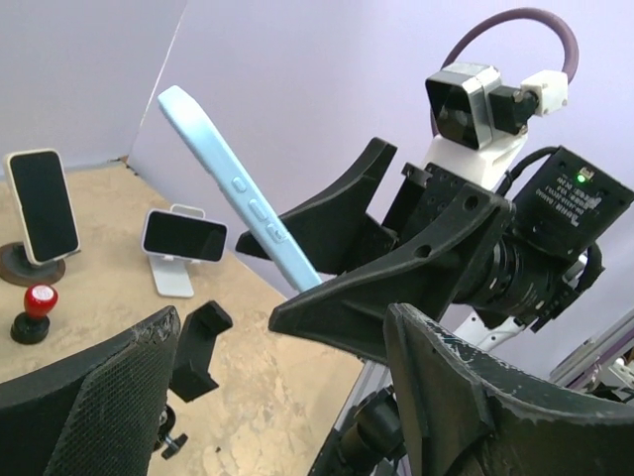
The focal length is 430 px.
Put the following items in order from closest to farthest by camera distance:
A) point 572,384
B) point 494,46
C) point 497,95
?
point 497,95
point 494,46
point 572,384

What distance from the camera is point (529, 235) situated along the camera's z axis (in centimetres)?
27.2

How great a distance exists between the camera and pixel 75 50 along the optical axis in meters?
0.728

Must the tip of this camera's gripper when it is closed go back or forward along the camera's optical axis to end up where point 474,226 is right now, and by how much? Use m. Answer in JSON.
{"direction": "forward", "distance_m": 0.049}

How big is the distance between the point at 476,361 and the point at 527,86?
18.3cm

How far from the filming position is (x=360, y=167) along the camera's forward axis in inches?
11.29

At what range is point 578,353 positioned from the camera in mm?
759

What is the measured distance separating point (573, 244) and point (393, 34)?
0.611 meters

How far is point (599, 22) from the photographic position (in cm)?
63.7

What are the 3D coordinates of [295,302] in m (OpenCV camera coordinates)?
(-0.010, 0.030, 0.199)

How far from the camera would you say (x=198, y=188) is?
0.991 m

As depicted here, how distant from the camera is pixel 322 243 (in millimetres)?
289

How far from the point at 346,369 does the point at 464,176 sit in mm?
649

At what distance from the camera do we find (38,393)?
7.4cm

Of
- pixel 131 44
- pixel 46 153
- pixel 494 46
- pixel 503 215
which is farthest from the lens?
pixel 131 44

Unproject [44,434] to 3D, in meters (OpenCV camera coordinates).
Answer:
(-0.046, 0.033, 0.070)

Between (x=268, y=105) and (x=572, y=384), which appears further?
(x=268, y=105)

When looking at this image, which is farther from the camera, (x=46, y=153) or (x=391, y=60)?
(x=391, y=60)

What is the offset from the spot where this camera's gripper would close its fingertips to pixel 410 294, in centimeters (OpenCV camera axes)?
(5.7, 0.2, 6.9)

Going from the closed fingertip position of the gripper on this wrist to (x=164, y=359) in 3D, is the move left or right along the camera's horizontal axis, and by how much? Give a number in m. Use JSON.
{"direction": "left", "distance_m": 0.037}

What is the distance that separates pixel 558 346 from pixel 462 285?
697 millimetres

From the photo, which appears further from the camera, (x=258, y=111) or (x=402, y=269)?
(x=258, y=111)

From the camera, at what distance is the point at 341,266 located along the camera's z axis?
30.3cm

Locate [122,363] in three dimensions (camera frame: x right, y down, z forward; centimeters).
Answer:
(-4.6, 3.0, 9.9)

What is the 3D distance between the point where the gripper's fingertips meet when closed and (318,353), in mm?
702

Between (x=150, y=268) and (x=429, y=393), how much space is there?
728 millimetres

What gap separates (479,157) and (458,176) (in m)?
0.017
